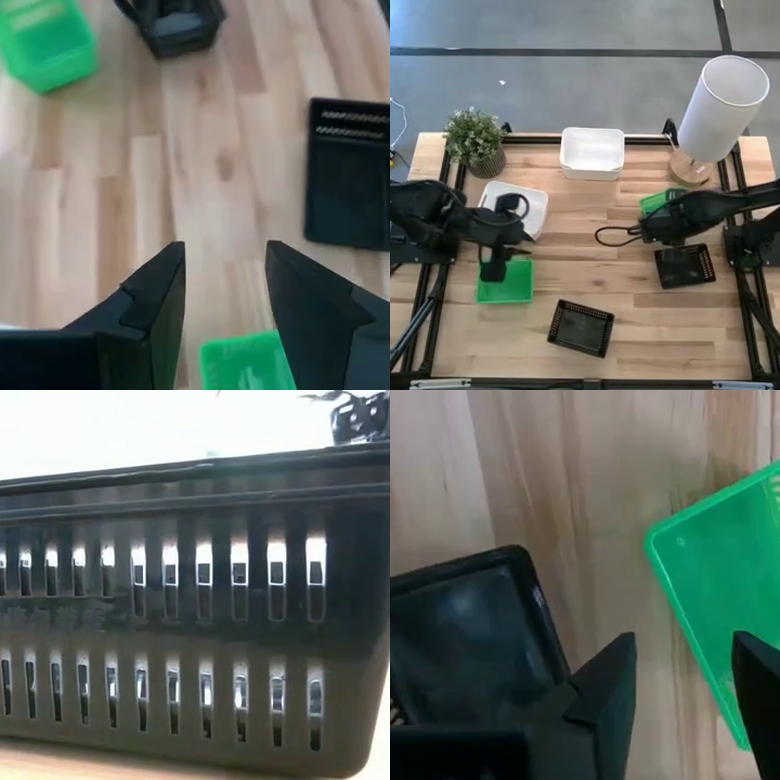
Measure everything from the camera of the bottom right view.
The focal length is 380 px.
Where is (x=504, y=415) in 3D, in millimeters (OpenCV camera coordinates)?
(-42, -91, 210)

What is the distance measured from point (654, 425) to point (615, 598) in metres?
0.11

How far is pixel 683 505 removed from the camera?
0.23 metres

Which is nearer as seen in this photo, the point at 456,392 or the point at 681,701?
the point at 456,392

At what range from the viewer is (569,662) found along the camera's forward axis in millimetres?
253

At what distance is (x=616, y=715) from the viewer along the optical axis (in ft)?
0.24

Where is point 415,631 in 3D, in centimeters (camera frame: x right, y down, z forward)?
(-9.5, 2.7, 23.4)

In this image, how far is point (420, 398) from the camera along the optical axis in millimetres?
204

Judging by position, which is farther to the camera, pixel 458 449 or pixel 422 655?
pixel 422 655

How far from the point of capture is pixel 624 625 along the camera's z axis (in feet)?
0.82

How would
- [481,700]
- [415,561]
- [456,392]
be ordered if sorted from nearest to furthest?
[456,392] → [415,561] → [481,700]

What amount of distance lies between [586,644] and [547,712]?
0.620 ft

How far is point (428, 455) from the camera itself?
0.694ft

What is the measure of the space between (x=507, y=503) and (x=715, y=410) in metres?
0.14

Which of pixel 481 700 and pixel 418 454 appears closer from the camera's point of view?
pixel 418 454

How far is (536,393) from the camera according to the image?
20.9 cm

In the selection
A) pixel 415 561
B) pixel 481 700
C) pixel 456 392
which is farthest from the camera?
pixel 481 700

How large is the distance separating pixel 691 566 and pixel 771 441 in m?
0.10

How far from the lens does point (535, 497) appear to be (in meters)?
0.22

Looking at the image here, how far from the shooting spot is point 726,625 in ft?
0.85

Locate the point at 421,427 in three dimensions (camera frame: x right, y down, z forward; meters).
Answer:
(-0.082, -0.081, 0.208)

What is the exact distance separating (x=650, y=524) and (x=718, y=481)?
5.3 cm

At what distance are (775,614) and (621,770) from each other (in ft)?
0.74
